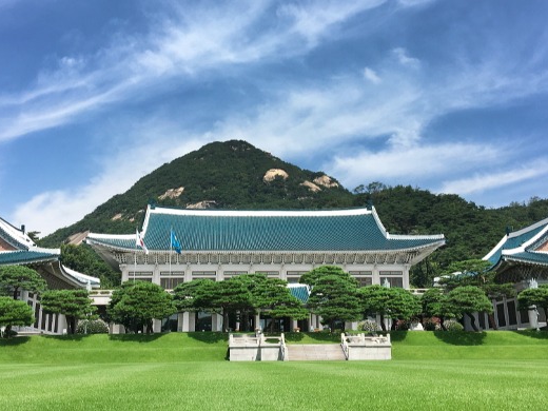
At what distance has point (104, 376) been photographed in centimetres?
1724

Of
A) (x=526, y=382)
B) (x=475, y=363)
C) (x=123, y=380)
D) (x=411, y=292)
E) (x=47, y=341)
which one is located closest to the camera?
(x=526, y=382)

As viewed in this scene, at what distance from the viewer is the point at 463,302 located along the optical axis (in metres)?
42.1

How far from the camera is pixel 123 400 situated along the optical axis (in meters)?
10.5

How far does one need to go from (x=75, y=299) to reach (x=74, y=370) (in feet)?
69.4

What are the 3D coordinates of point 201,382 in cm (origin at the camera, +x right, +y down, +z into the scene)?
(-193, 472, 1469)

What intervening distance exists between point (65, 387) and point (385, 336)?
2688 cm

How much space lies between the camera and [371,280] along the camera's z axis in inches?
2194

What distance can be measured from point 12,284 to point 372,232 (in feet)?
114

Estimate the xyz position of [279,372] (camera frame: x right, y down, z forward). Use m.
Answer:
(0.20, 5.71, 18.77)

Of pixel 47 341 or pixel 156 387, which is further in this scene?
pixel 47 341

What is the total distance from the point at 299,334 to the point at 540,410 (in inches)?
1330

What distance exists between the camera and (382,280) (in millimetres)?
55917

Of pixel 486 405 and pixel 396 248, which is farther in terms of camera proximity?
pixel 396 248

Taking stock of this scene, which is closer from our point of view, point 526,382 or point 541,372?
point 526,382

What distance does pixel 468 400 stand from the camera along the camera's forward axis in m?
9.41

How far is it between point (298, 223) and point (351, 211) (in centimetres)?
667

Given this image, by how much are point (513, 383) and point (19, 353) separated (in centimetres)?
3245

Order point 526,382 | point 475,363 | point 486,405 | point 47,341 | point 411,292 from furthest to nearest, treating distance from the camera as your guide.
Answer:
point 411,292, point 47,341, point 475,363, point 526,382, point 486,405

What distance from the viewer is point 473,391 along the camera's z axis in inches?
427

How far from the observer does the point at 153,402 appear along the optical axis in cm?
1021

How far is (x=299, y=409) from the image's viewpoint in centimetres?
889

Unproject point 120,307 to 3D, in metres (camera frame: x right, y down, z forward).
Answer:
(-11.51, 7.64, 41.17)
